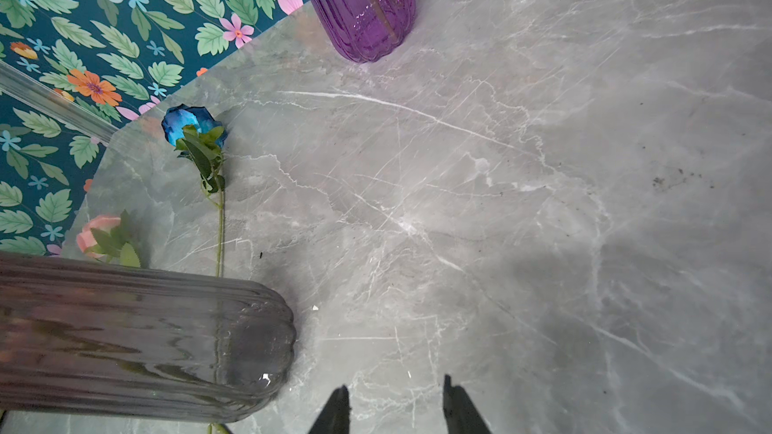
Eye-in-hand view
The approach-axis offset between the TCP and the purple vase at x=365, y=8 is 307 mm.
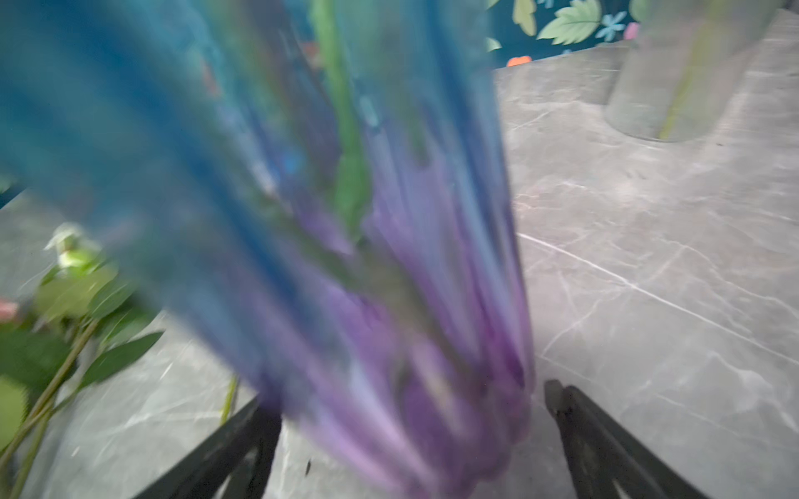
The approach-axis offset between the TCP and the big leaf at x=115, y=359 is 95 mm.
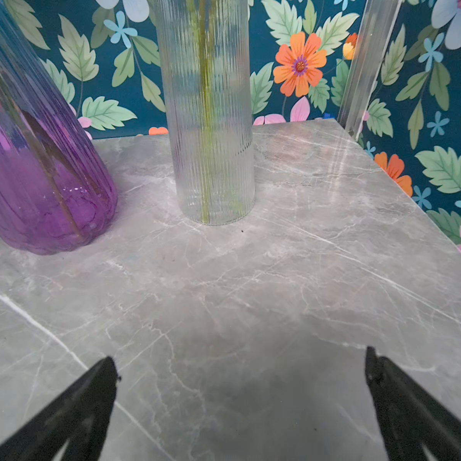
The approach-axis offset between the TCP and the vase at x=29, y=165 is 139 mm.
